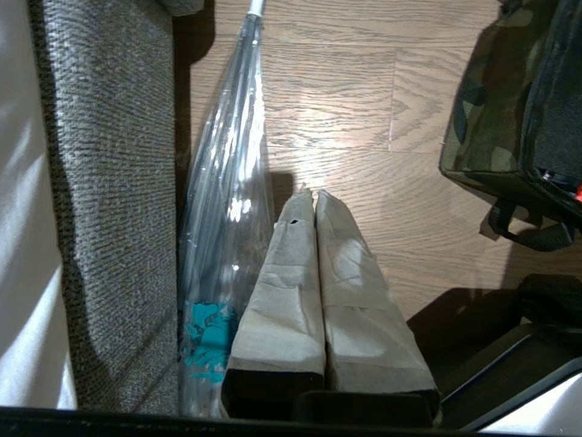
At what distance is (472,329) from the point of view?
1.864 feet

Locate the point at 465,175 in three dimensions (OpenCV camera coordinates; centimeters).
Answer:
(20.6, -5.1, 47.6)

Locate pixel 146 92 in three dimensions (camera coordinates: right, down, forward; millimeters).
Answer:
(-122, -106, 325)

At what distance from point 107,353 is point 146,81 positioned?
0.712ft

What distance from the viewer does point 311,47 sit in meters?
0.508

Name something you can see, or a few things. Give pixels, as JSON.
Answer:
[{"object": "folded clear umbrella", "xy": [226, 182]}]

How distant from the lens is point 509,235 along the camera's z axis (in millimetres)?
506

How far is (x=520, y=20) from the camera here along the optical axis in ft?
1.365

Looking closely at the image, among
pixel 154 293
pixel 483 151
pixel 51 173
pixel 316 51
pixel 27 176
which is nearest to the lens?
pixel 27 176

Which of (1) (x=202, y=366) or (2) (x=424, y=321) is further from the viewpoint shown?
(2) (x=424, y=321)

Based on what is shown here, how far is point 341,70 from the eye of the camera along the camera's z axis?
512 mm

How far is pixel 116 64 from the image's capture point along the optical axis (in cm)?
26.5

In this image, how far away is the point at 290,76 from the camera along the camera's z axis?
0.512m

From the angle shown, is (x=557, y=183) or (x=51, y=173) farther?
(x=557, y=183)

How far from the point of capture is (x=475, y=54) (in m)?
0.497

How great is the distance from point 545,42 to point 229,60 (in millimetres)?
341

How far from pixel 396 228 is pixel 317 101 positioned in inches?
7.93

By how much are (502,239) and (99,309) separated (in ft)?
1.672
